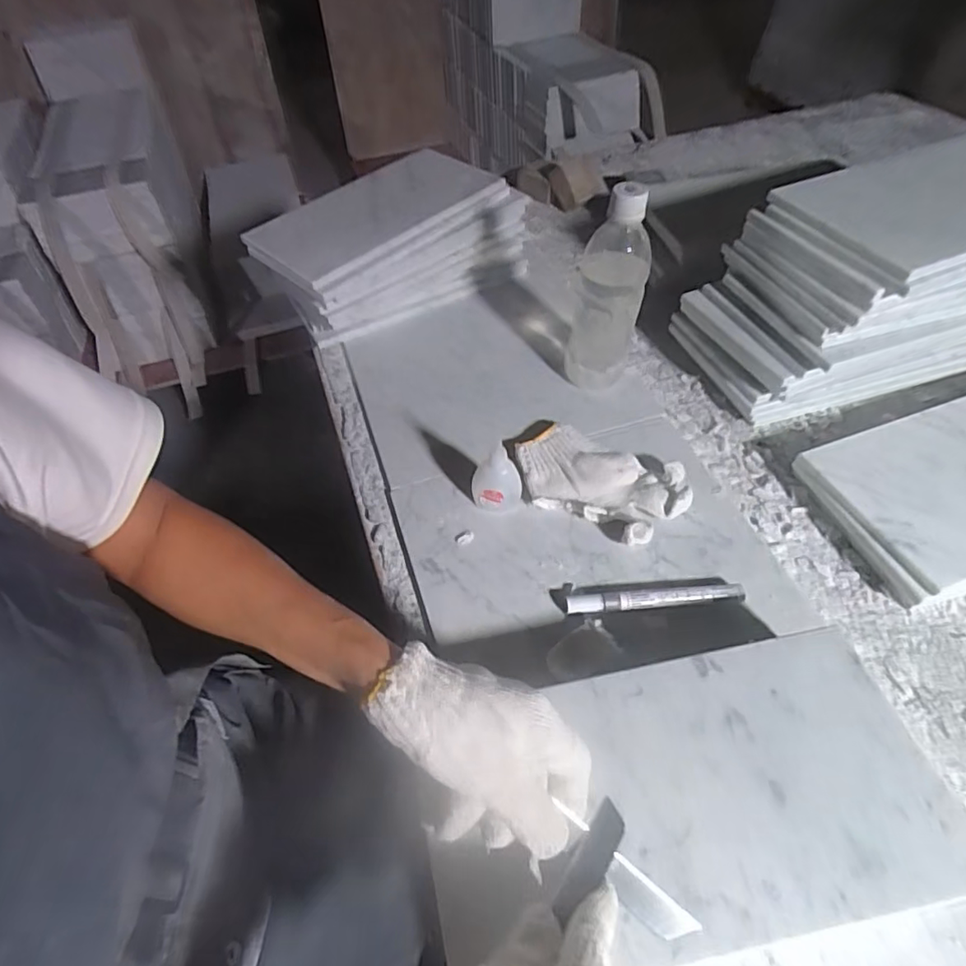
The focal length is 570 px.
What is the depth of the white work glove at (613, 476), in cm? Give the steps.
Edge pixels: (512, 450), (689, 508)
True size across the view ≈ 17.8 cm
Apparent size = √((689 − 512)² + (508 − 450)²) = 186 px
Distance = focal length × true size ÷ apparent size = 570 × 17.8 ÷ 186 = 54.5 cm
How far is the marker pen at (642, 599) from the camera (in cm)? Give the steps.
Edge pixels: (563, 605), (743, 591)
True size across the view ≈ 14.9 cm
Apparent size = √((743 − 563)² + (605 − 591)²) = 181 px
Distance = focal length × true size ÷ apparent size = 570 × 14.9 ÷ 181 = 46.9 cm
